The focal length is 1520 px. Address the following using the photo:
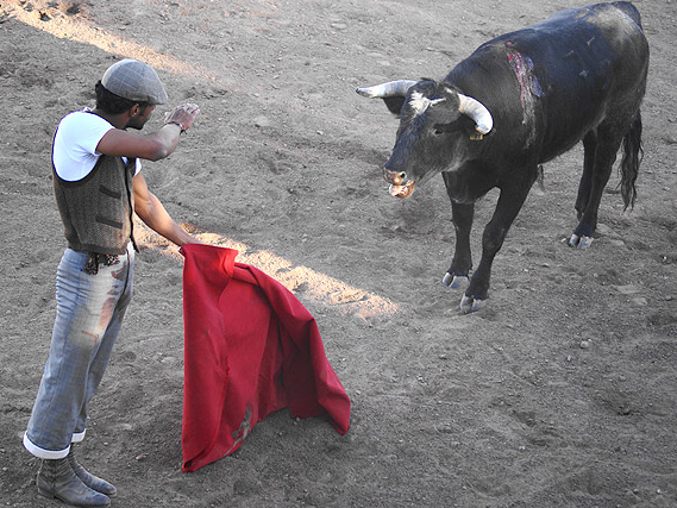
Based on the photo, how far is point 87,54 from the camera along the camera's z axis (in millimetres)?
16297

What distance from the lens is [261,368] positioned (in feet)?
26.5

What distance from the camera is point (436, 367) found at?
31.5 feet

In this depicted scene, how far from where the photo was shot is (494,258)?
40.3 feet

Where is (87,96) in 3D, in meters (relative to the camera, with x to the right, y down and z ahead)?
(-2.50, -1.56, 15.15)

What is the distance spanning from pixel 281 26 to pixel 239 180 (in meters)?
5.61

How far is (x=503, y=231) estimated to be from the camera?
437 inches

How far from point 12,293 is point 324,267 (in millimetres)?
2486

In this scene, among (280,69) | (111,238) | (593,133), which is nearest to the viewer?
(111,238)

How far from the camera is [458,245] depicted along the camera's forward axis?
11.6 meters

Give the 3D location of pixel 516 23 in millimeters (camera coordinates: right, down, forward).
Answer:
(2502, -3236, 21380)

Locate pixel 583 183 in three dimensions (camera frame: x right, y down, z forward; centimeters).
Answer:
(217, -62, 1352)

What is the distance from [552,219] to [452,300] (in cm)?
267

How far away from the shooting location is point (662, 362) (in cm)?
992

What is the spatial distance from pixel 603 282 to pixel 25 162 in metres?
5.11

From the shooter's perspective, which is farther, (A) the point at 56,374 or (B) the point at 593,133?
(B) the point at 593,133

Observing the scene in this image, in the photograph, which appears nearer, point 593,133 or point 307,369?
point 307,369

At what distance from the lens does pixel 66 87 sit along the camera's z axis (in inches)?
602

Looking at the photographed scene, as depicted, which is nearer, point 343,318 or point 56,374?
point 56,374

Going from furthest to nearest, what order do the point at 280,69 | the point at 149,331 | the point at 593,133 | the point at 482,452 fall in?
1. the point at 280,69
2. the point at 593,133
3. the point at 149,331
4. the point at 482,452

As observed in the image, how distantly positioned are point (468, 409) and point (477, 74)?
2.79m

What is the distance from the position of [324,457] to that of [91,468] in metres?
1.23

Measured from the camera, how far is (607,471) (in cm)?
795
